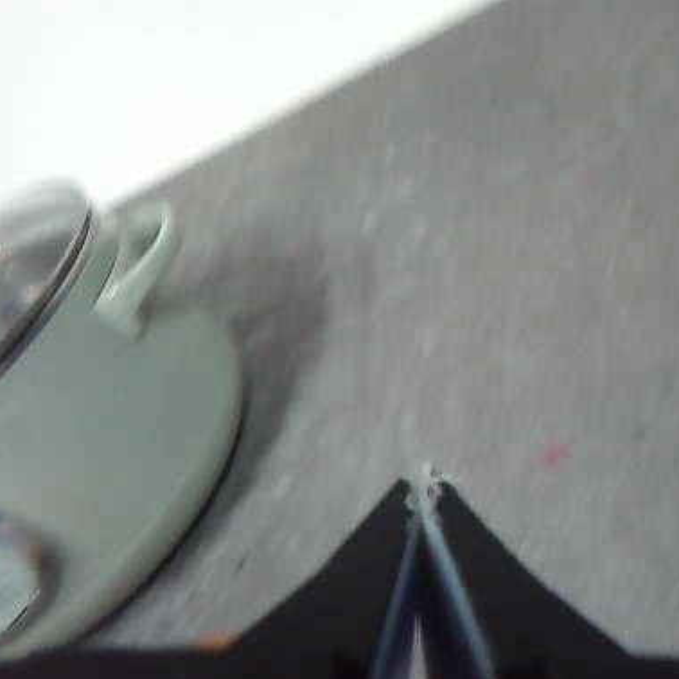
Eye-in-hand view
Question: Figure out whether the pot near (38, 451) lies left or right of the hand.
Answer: Looks like left.

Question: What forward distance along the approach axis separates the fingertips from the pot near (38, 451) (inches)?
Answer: The pot near (38, 451) is 7.4 inches ahead.

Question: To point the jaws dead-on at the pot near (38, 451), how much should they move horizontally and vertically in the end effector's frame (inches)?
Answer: Shift 6.5 inches to the left and 3.8 inches down.

